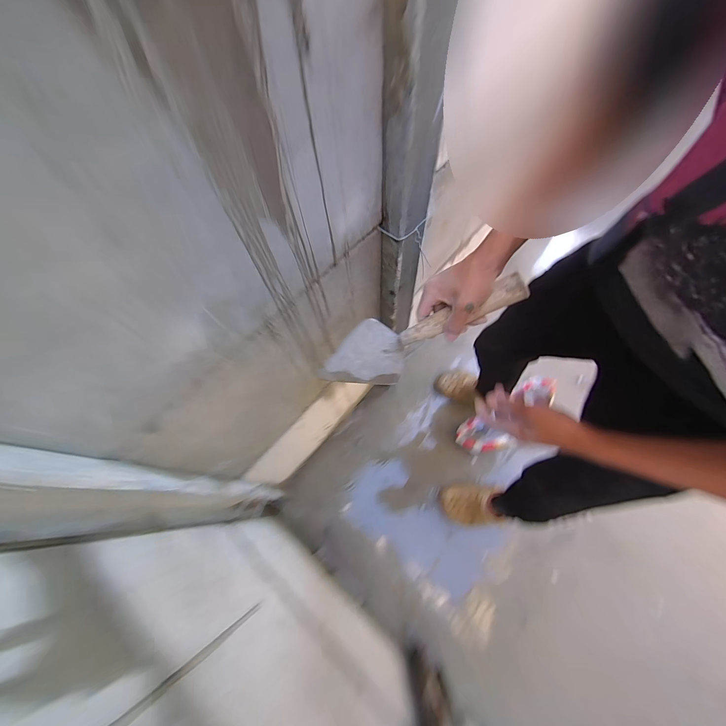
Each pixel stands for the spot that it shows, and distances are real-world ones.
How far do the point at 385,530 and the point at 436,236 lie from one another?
111.3 cm

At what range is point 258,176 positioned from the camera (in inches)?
11.92

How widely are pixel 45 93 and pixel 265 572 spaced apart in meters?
0.743

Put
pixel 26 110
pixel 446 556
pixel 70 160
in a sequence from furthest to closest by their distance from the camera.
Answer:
1. pixel 446 556
2. pixel 70 160
3. pixel 26 110

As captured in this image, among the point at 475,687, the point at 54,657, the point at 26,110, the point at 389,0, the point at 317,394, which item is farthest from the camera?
the point at 475,687

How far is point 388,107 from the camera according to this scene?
14.37 inches

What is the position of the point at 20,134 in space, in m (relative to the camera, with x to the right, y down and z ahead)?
(-0.190, -0.127, 0.171)

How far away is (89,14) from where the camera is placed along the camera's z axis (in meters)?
0.168

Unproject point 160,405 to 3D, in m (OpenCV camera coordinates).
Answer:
(-0.248, 0.052, 0.376)

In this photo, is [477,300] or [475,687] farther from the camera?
[475,687]

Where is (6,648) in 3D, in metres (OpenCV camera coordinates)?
(-0.256, 0.205, 0.220)

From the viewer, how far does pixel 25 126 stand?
0.170 m

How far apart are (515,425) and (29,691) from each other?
51.4 cm

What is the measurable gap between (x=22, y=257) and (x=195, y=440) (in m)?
0.329

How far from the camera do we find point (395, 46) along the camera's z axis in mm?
310

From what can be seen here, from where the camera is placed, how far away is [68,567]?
1.017ft

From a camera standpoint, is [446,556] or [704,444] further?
[446,556]

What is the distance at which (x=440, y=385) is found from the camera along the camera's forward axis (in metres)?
1.125

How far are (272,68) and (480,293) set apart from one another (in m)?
0.295

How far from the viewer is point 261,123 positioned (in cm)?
27.1

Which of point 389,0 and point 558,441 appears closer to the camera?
point 389,0

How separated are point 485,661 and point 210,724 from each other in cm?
102.4

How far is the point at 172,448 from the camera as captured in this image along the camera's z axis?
0.436 meters
